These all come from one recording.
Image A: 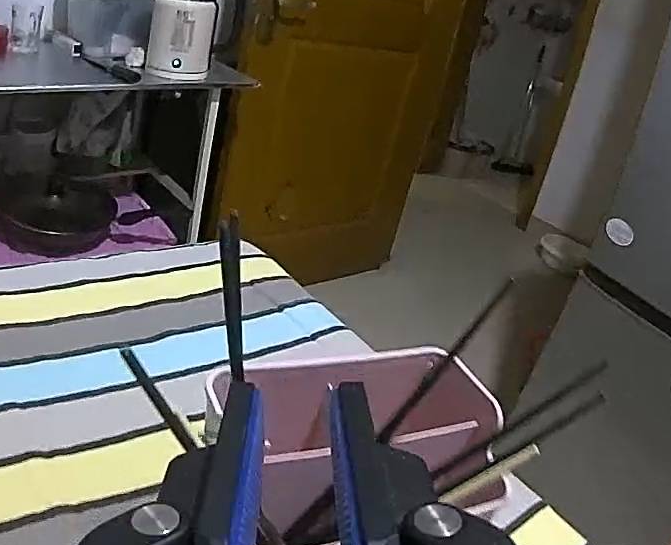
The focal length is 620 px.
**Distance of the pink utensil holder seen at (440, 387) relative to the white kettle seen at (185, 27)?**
about 1.10 m

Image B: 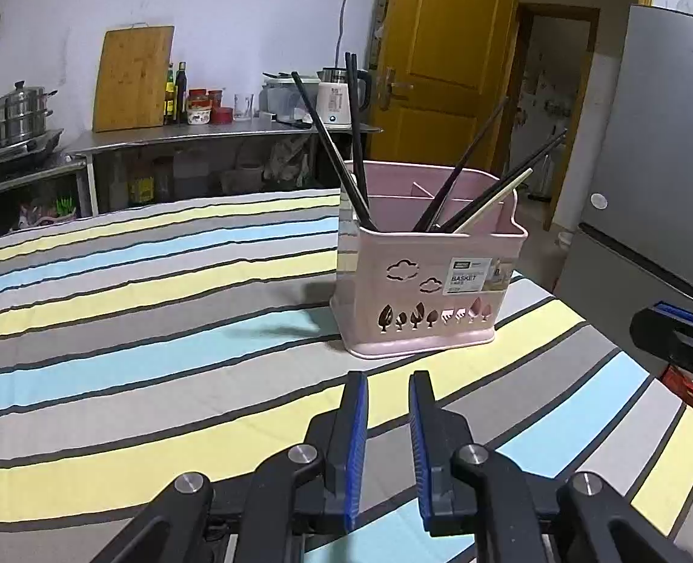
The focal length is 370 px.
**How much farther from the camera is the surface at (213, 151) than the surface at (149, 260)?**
about 1.07 m

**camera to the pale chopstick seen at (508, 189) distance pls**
about 0.24 m

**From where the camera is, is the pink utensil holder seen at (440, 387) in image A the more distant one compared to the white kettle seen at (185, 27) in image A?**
no

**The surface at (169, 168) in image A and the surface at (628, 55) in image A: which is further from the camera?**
the surface at (628, 55) in image A

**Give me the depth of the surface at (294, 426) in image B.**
about 0.23 m

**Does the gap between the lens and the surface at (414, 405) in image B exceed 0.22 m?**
no

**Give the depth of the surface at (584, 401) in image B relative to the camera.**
about 0.26 m

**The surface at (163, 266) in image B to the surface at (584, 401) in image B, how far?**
about 0.45 m

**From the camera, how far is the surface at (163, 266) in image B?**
about 0.39 m

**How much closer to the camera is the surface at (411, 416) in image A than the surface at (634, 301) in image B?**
0.51 m

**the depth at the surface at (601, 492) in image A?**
about 1.18 m

